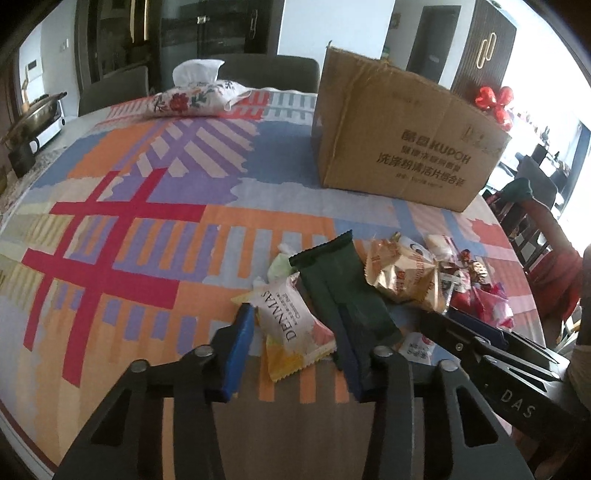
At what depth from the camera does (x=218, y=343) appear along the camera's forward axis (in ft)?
0.277

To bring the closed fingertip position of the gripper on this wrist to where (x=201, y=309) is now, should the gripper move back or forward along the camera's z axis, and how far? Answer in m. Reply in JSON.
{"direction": "forward", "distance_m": 0.021}

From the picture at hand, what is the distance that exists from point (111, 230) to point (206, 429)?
8.83 inches

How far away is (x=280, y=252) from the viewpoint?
19.1 centimetres

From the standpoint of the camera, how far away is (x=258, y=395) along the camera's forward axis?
0.402ft

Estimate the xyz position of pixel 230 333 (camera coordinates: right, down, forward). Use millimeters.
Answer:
(-27, 36, 92)

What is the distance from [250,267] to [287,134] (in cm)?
25.4

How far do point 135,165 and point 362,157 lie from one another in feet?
0.978

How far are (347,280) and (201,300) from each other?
10.6cm

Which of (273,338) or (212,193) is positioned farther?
(212,193)

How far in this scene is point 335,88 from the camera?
18.5 centimetres

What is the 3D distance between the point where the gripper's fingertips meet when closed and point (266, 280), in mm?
49

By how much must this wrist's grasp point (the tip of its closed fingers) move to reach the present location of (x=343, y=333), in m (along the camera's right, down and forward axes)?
(0.023, 0.002, -0.036)

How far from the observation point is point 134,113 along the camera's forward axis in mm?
381

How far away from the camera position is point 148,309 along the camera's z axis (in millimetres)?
144

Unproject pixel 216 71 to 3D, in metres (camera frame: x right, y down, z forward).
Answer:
(-0.149, -0.350, 0.322)

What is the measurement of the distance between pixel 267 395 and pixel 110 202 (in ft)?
0.861

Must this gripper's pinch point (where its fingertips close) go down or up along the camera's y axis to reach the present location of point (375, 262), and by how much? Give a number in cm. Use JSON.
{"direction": "up", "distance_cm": 2.6}

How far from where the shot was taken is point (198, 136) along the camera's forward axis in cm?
30.4

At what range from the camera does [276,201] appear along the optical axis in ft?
0.748

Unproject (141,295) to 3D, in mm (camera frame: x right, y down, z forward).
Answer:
(-120, 35, 149)

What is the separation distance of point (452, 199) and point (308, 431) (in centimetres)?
31.3

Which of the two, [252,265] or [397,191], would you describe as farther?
[397,191]

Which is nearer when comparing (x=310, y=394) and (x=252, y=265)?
(x=310, y=394)

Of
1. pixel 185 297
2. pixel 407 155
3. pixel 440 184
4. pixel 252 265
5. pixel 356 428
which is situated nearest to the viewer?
pixel 356 428

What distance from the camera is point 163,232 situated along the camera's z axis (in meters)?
0.188

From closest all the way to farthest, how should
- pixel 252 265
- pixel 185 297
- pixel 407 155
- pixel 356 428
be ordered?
pixel 356 428 → pixel 185 297 → pixel 252 265 → pixel 407 155
